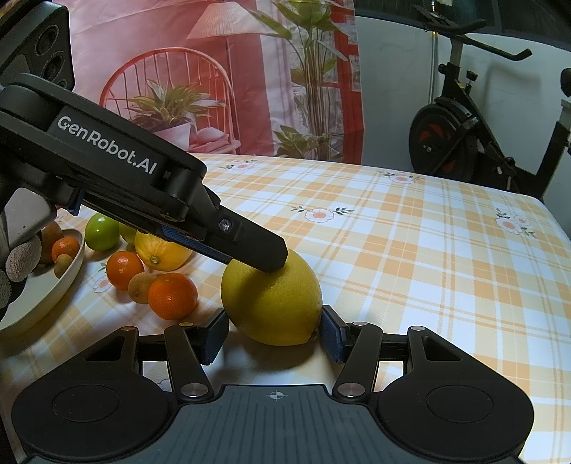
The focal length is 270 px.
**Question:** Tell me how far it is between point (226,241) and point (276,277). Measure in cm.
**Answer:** The distance is about 3.0 centimeters.

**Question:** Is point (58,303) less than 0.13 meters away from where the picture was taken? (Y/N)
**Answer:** N

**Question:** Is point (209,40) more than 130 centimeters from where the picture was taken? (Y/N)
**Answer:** N

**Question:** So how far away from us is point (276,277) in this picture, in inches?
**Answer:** Approximately 4.8 inches.

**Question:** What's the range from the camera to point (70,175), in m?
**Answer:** Maybe 0.072 meters.

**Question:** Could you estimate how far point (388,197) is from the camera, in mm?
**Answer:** It's roughly 302 millimeters from the lens.

